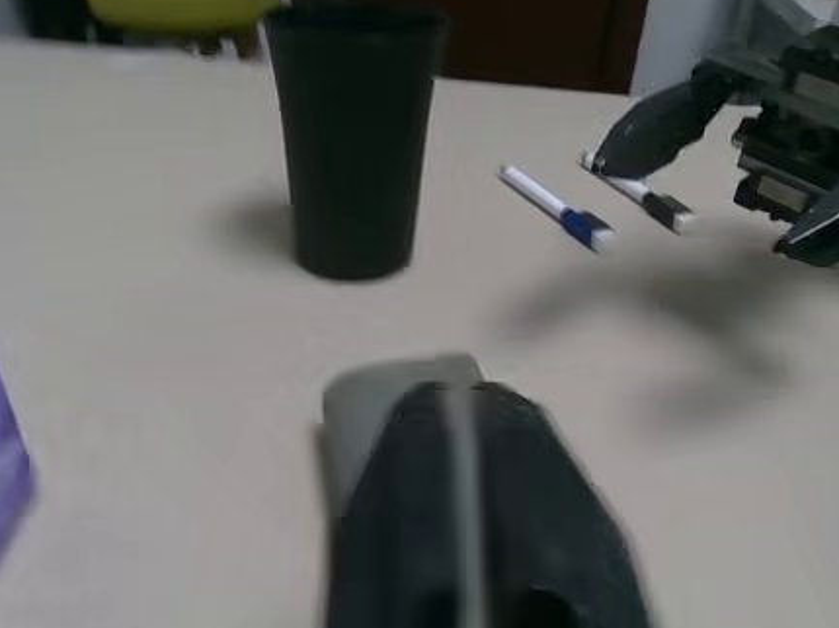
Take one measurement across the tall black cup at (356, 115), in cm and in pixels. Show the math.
Physical size ~ 13.2 cm
Edges: (356, 2), (356, 277)
Apparent size = 277 - 2 = 275 px
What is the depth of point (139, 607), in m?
0.22
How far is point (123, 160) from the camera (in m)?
0.50
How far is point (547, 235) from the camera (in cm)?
42.9
